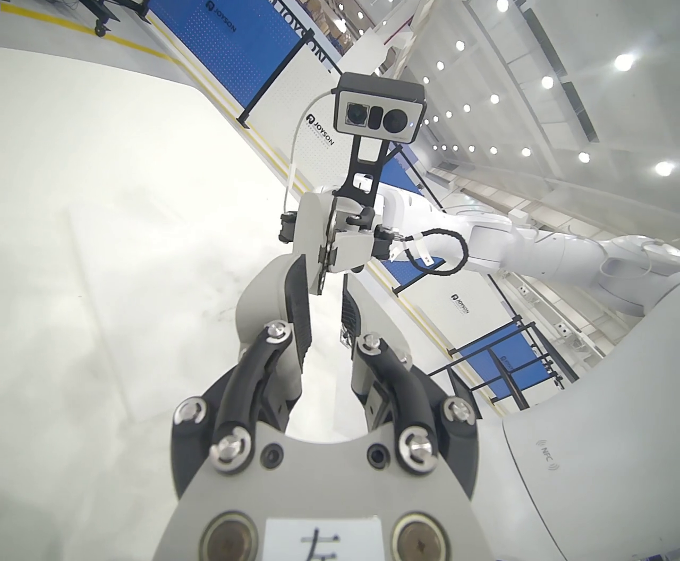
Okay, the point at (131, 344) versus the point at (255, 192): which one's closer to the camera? the point at (131, 344)
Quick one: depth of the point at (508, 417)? about 0.37 m
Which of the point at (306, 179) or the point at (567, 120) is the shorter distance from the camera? the point at (306, 179)
